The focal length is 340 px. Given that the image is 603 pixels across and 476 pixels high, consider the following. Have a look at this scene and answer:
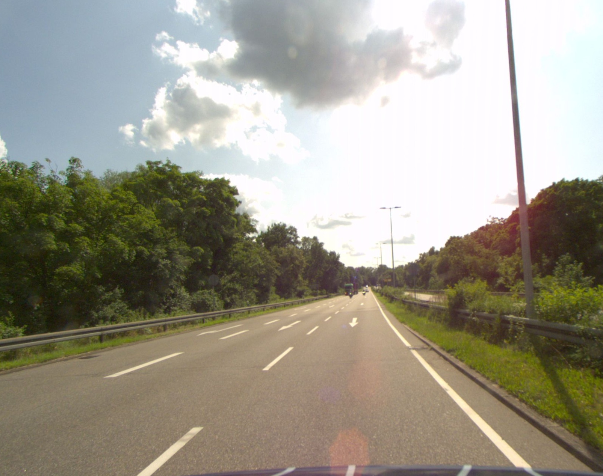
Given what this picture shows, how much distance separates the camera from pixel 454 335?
9.37m

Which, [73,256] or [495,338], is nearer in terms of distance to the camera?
[495,338]

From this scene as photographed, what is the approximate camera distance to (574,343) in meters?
4.66

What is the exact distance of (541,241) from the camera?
1844 inches

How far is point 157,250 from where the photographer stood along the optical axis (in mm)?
24315

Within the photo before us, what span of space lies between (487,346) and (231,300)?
29624 mm

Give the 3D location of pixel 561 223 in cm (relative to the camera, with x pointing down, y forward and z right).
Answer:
(-241, 4583, 3816)

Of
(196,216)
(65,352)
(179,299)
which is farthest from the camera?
(196,216)

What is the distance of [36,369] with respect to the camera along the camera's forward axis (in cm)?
1007

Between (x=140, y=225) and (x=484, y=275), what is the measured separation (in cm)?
3897

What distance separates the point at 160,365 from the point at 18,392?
2.67 meters

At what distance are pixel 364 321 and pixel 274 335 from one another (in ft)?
20.3

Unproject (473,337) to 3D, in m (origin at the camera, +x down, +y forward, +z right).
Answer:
(2.66, 8.43, 4.69)

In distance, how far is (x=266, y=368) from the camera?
25.1 feet

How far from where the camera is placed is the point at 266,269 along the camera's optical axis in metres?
39.6

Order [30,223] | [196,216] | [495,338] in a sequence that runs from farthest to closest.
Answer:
[196,216] → [30,223] → [495,338]

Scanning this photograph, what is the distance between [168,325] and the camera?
17.2 m

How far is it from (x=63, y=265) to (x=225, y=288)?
1536cm

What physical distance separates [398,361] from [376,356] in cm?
88

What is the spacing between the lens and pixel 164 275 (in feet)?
78.3

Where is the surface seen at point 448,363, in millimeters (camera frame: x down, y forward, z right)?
(2655, 6641, 3162)

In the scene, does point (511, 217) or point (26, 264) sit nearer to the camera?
point (26, 264)

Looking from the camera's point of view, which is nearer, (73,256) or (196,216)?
(73,256)
